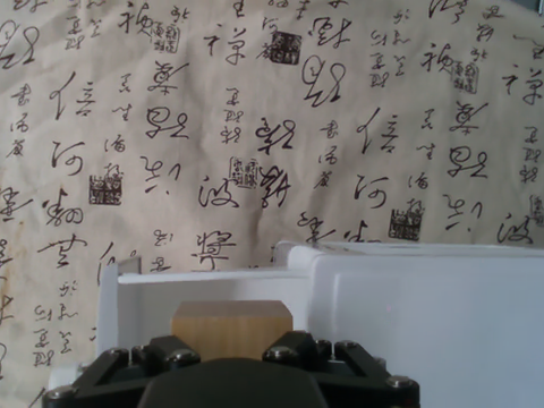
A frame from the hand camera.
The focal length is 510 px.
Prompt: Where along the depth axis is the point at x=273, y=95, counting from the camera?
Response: About 51.2 centimetres.

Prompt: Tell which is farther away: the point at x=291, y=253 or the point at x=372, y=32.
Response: The point at x=372, y=32.

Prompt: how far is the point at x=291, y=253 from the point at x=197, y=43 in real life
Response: About 23.8 centimetres.

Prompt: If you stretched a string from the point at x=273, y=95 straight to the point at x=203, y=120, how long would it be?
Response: About 7.5 centimetres.

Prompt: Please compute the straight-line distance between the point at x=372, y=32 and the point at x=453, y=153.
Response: About 14.8 centimetres.

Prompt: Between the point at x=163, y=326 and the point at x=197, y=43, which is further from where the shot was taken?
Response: The point at x=197, y=43.

